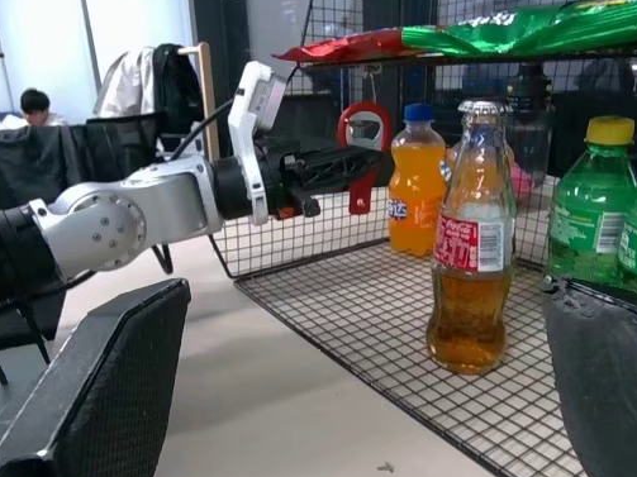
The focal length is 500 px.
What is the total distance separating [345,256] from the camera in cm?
53.8

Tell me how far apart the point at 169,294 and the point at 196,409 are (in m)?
0.239

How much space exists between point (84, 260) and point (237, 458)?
162 millimetres

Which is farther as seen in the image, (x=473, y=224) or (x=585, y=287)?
(x=473, y=224)

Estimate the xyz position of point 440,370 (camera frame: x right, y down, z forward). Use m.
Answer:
(0.083, 0.090, 0.336)

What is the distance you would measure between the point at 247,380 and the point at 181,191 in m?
0.140

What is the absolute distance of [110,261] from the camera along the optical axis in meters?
0.335

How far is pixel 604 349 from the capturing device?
3.06 inches

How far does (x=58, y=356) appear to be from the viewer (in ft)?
0.226

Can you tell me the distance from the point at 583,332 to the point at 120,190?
312 millimetres

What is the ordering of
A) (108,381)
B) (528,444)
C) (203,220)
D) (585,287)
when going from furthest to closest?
(203,220) > (528,444) > (585,287) > (108,381)

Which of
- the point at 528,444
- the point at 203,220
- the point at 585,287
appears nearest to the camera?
the point at 585,287

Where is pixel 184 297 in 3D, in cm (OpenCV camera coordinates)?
(-2.7, 1.2, 10.0)

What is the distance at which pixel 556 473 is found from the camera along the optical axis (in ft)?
0.804

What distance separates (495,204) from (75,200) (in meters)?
0.268

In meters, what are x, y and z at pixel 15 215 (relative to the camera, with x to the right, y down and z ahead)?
(-0.189, -0.014, 0.306)

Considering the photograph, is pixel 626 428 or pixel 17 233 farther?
pixel 17 233

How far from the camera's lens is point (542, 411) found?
0.951 feet

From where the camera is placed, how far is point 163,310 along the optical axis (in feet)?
0.287

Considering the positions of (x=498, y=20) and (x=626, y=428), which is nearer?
(x=626, y=428)

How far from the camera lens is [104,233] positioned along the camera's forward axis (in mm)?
325

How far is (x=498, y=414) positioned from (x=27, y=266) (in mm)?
299

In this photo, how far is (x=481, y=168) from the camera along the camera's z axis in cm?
31.3
